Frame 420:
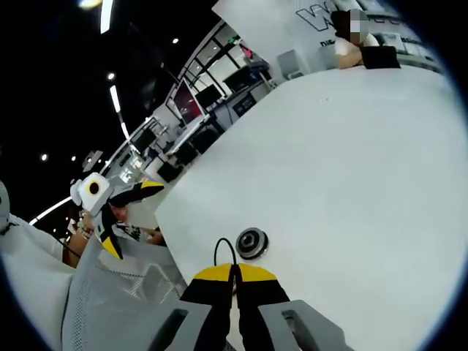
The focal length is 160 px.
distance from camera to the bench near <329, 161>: 22.0 centimetres
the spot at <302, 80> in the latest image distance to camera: 71.4 centimetres
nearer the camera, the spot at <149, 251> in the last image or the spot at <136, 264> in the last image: the spot at <136, 264> in the last image
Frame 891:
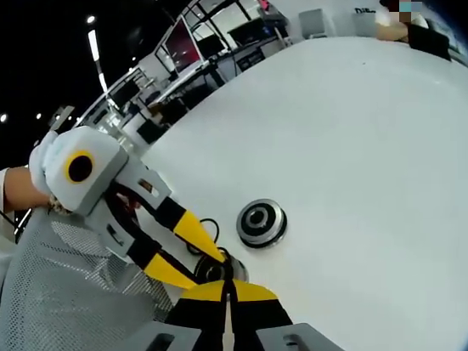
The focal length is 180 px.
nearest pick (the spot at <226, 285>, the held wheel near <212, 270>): the spot at <226, 285>
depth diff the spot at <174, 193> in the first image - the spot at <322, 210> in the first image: 38.3 centimetres
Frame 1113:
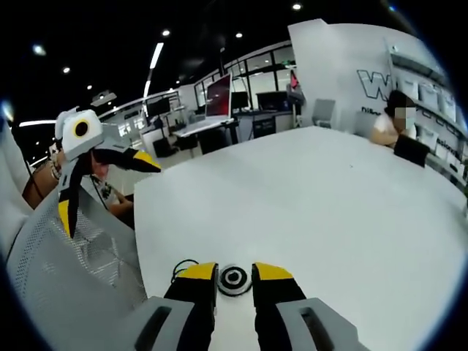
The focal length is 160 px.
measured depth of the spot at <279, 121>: 221.7 centimetres
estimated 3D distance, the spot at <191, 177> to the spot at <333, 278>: 44.0 centimetres
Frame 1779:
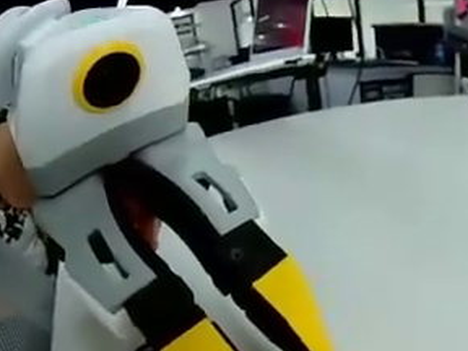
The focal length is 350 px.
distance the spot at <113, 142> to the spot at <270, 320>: 9.5 centimetres
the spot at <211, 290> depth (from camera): 21.1 centimetres
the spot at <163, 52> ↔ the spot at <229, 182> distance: 6.4 centimetres
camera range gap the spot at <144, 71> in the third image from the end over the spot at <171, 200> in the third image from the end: 420.2 centimetres
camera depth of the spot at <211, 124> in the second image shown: 40.0 centimetres
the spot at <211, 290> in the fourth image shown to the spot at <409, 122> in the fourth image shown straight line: 47.8 centimetres
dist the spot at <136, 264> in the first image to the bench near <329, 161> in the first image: 41.0 centimetres
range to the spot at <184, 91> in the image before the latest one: 469.0 centimetres
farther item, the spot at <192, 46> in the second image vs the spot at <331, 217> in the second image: the spot at <192, 46> in the second image
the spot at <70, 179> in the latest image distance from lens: 13.3 centimetres
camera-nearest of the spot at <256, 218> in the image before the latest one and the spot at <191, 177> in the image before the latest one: the spot at <256, 218> in the image before the latest one
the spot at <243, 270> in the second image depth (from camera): 13.3 centimetres
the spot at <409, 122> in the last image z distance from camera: 53.4 centimetres
